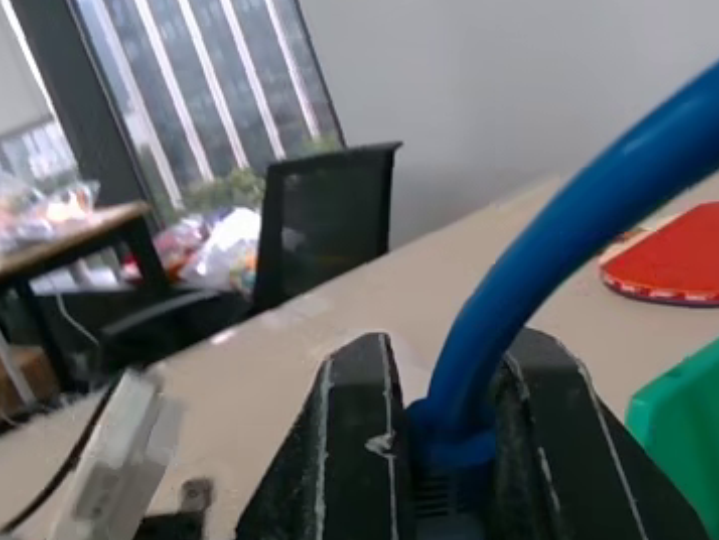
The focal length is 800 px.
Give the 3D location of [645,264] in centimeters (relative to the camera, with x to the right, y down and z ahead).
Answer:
(20.0, -0.3, 55.6)

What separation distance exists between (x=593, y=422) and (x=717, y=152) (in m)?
0.03

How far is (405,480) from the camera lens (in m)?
0.07

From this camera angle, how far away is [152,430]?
0.898 feet

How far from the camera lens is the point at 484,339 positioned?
7.2cm

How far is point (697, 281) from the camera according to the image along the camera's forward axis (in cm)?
50.8

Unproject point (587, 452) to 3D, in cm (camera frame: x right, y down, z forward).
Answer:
(2.0, 1.6, 6.8)

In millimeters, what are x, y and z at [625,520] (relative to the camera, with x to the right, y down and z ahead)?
(21, 20, 63)

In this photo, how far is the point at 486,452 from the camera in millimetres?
80

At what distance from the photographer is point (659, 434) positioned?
0.848 feet

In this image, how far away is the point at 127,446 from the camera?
262 millimetres

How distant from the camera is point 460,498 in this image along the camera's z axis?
8.2 cm

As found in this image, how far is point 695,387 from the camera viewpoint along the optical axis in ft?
0.87
